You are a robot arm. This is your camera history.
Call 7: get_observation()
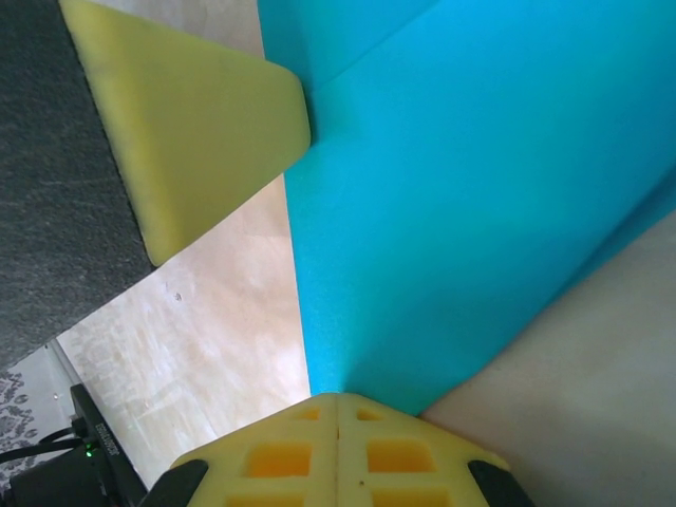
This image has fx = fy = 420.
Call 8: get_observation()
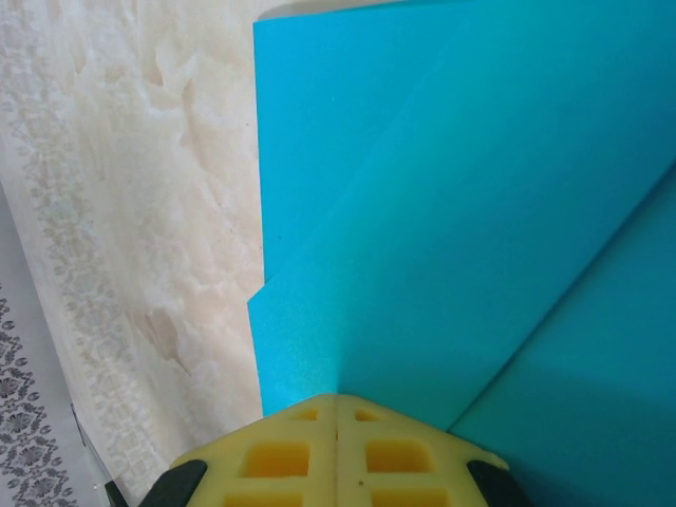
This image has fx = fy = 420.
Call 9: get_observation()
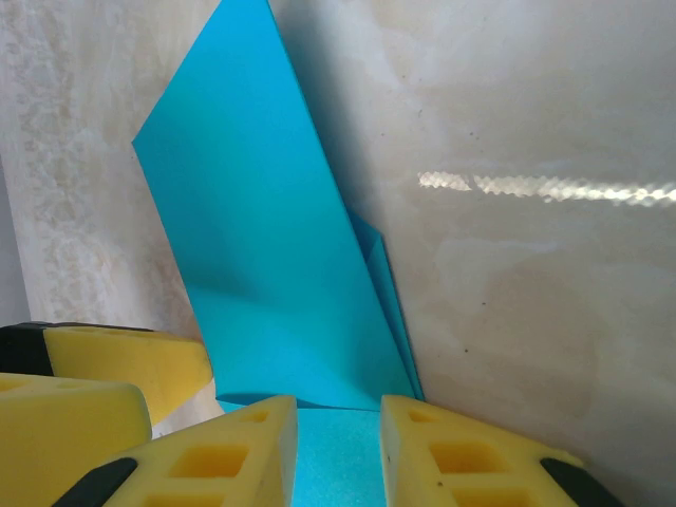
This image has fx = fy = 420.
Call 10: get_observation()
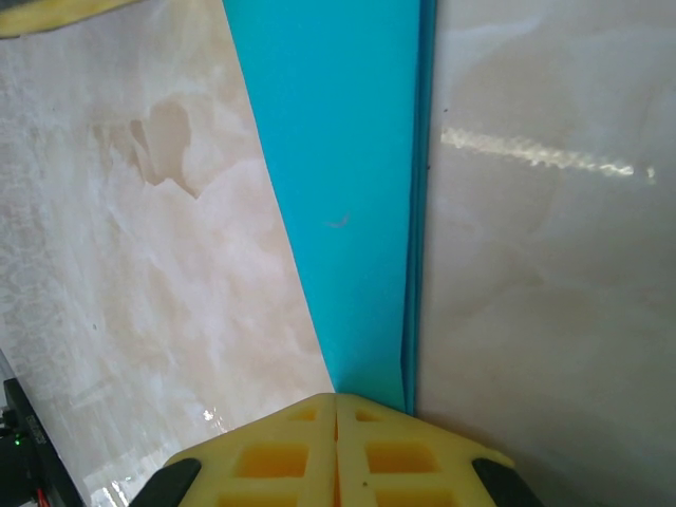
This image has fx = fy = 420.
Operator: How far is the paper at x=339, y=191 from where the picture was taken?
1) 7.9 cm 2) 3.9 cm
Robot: 1)
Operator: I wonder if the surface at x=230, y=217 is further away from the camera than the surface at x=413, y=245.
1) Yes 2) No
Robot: 1)
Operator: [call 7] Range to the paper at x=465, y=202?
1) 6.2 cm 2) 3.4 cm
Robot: 1)
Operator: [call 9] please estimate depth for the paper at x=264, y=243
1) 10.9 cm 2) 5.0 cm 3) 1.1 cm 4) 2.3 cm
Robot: 1)
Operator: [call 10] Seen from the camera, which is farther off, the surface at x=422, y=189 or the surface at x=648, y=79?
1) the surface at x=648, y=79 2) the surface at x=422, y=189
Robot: 2)
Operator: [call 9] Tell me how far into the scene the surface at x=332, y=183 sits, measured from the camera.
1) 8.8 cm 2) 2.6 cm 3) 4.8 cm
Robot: 1)
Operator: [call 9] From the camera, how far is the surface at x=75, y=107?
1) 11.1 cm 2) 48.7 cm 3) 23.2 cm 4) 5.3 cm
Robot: 3)
